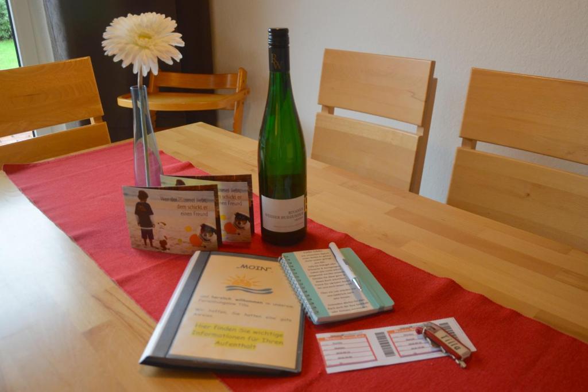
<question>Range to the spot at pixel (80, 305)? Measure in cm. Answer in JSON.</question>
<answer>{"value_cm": 100.7}</answer>
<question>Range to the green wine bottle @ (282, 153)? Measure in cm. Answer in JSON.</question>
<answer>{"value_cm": 116.3}</answer>
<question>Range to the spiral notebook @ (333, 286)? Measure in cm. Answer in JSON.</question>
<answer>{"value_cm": 101.3}</answer>
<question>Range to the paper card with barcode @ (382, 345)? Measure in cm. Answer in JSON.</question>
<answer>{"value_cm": 92.1}</answer>
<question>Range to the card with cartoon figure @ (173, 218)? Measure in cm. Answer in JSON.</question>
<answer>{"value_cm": 108.9}</answer>
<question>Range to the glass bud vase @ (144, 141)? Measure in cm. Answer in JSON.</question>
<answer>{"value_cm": 115.6}</answer>
